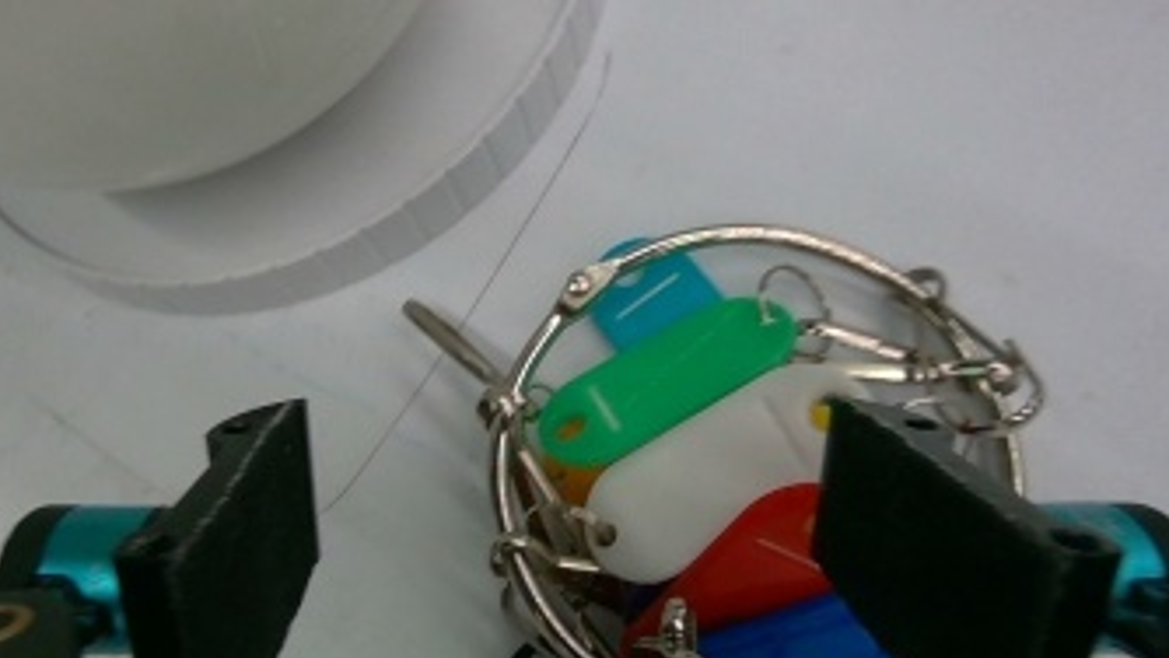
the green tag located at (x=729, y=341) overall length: 5 cm
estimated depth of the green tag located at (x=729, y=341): 13 cm
